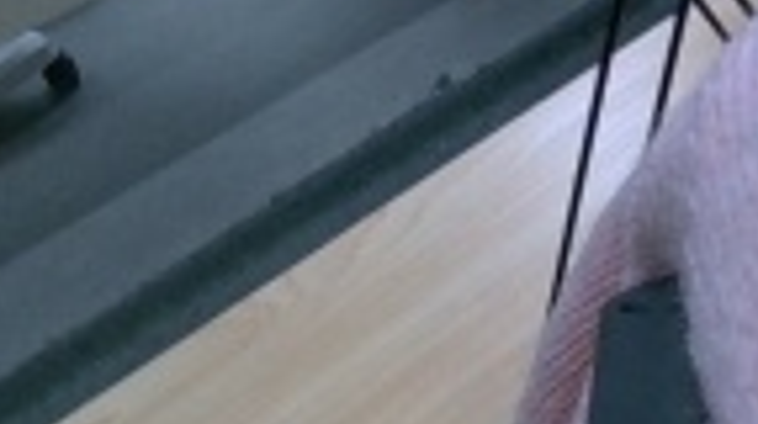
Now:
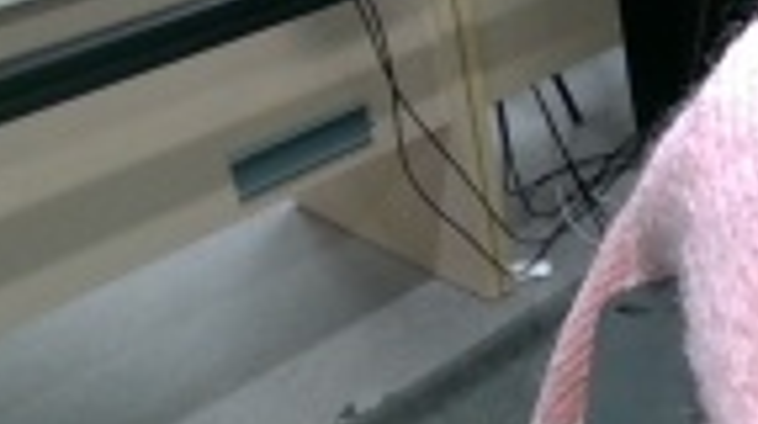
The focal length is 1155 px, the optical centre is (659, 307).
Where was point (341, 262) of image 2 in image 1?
out of view
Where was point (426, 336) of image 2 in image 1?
[517, 10]
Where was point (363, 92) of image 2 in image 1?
out of view
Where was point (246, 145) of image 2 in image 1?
out of view
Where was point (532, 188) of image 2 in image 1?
out of view
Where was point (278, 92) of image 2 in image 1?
out of view
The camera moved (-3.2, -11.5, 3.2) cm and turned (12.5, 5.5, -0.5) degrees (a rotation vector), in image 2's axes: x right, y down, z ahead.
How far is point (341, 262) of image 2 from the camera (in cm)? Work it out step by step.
In image 1: out of view, so can't triangulate
Estimated depth ≈ 197.5 cm
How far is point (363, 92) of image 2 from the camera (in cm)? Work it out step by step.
In image 1: out of view, so can't triangulate
Estimated depth ≈ 155.3 cm
